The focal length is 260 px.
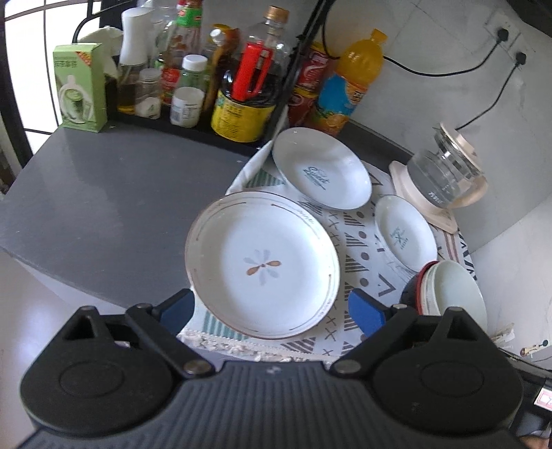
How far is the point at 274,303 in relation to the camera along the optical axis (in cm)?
31.3

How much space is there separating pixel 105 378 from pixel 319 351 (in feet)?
0.995

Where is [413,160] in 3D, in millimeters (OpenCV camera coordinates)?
(320, -161, 510)

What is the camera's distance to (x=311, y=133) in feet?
1.591

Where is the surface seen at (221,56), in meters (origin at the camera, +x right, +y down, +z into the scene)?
(-0.083, -0.280, 0.339)

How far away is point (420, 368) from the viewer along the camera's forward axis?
53mm

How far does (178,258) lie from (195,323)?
0.087 m

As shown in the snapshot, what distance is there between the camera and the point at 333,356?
310mm

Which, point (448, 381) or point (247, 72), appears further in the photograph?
point (247, 72)

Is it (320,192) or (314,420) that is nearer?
(314,420)

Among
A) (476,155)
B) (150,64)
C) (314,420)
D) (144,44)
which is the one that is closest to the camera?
(314,420)

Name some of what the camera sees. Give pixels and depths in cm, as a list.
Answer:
- large flower plate (262, 266): 33.3 cm
- green box (80, 86): 27.2 cm
- smaller plate (403, 235): 47.2 cm
- rack (230, 143): 41.7 cm

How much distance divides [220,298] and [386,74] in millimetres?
550

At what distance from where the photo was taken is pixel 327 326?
1.057 ft

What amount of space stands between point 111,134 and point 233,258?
315 millimetres

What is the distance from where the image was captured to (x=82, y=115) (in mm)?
319

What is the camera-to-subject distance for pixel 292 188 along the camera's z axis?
0.429m

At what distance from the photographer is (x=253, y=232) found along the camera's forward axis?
1.156ft
